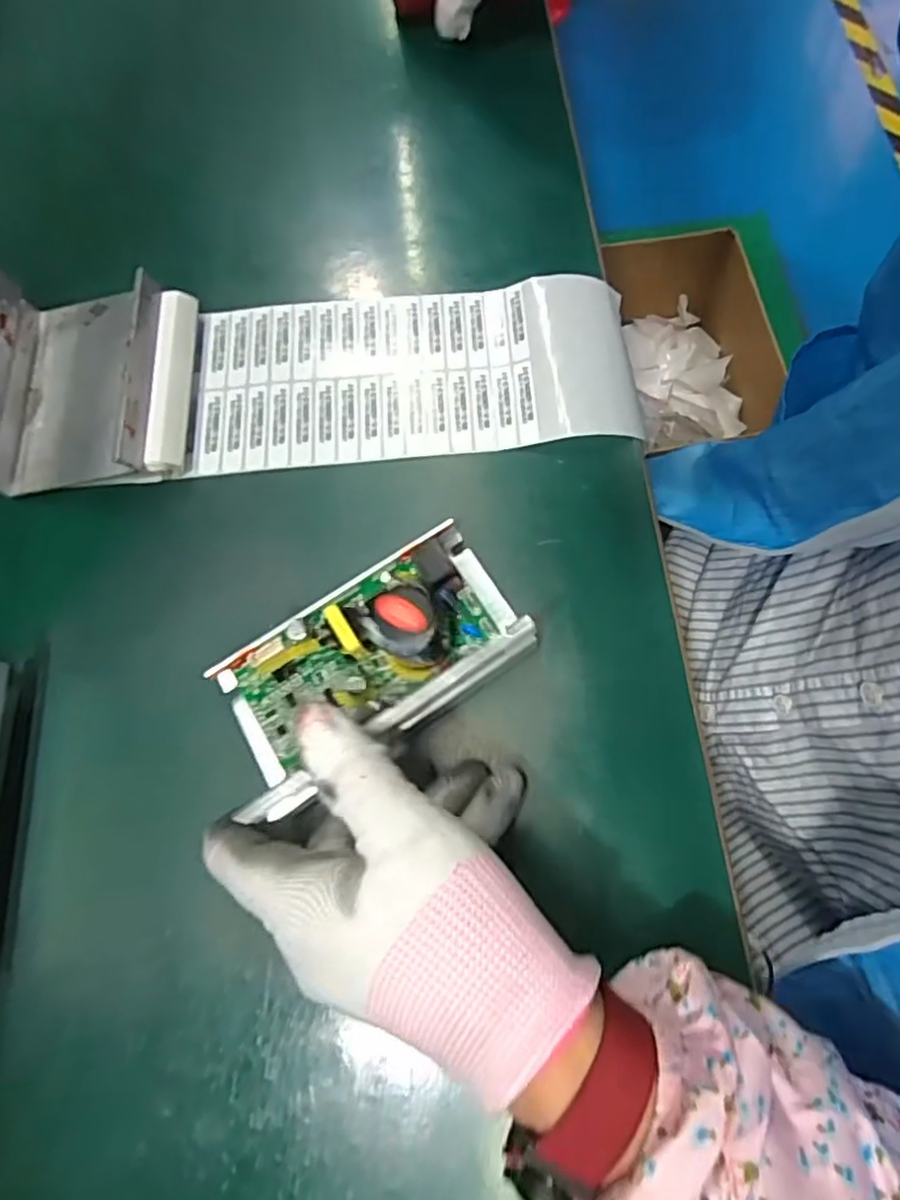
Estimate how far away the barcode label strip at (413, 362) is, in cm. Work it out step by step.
Endpoints: (193, 395), (627, 353)
Actual span ≈ 23.9 cm
Span in pixels = √((627 − 193)² + (395 − 353)²) = 436 px
Focal length ≈ 670 px
Depth = focal length × actual span / span in pixels = 670 × 23.9 / 436 = 36.7 cm
